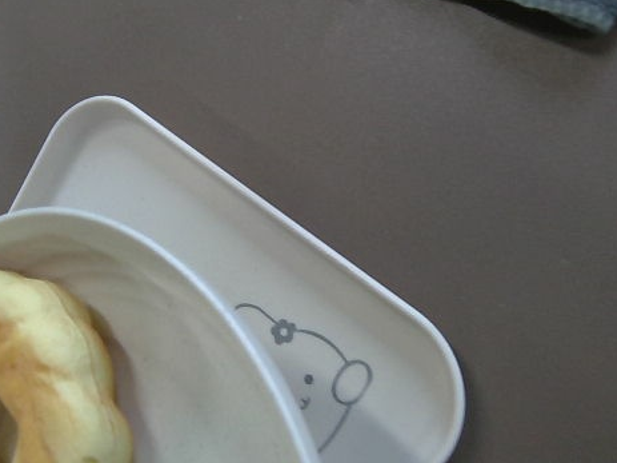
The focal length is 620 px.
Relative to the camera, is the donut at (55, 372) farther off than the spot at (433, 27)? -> no
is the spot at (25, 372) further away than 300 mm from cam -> no
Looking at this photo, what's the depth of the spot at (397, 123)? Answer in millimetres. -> Estimated at 236 mm.
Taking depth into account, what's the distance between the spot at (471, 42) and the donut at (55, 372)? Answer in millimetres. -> That's roughly 184 mm.
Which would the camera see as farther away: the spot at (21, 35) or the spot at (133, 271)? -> The spot at (21, 35), by depth.
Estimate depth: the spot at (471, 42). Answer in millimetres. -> The spot at (471, 42) sits about 227 mm away.
